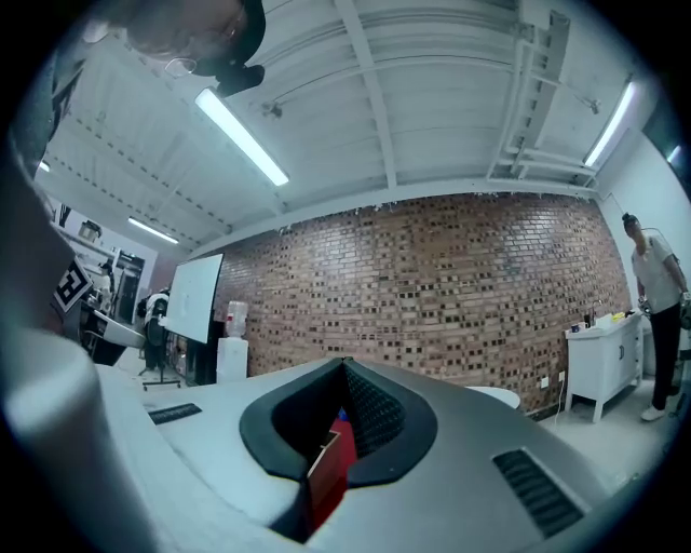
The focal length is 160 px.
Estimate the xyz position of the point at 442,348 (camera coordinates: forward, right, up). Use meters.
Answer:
(1.340, 0.931, -0.703)

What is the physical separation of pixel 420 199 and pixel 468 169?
40.98 inches

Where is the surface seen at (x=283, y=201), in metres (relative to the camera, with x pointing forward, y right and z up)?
(2.661, -1.086, 1.306)

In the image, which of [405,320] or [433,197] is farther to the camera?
[433,197]

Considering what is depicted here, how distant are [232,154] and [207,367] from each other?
308.7cm

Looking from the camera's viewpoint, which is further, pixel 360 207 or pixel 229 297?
pixel 229 297

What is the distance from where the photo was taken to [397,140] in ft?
5.321

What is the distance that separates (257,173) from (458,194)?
2863mm

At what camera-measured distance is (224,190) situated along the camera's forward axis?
2.245 m

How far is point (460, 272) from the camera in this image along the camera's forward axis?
1.485 metres

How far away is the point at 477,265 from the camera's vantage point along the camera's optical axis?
1.439m

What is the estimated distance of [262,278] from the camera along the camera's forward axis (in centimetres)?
233.2

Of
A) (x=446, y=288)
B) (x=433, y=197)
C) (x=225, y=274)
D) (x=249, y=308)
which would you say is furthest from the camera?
(x=225, y=274)

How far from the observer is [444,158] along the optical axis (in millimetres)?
1747

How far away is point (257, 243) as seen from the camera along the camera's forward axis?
103.68 inches

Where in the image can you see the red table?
[347, 454]

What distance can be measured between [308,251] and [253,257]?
111.6 cm

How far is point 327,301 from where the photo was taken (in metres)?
1.874
